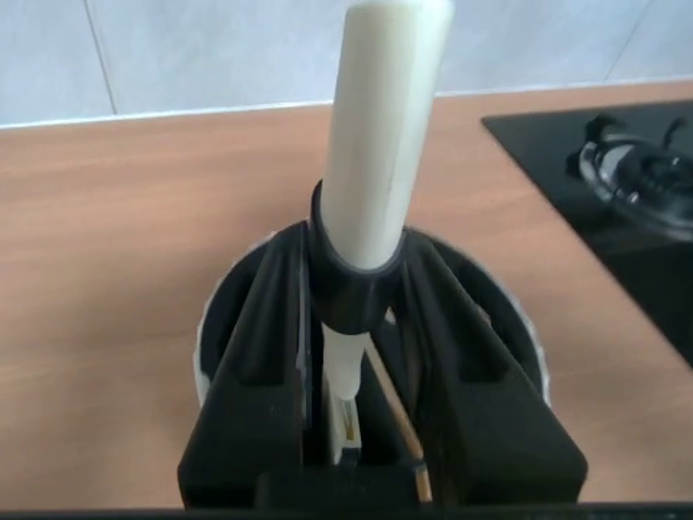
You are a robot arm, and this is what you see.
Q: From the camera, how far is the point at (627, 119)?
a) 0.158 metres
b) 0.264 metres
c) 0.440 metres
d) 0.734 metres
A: d
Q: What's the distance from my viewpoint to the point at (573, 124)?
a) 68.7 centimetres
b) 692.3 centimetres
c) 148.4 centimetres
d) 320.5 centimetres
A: a
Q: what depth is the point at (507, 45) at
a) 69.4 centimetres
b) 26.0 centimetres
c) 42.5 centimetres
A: a
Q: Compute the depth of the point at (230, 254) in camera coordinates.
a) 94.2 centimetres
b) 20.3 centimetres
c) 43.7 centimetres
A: c
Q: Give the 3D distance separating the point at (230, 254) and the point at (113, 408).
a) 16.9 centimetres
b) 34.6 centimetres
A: a
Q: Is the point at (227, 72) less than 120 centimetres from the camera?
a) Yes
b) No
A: a
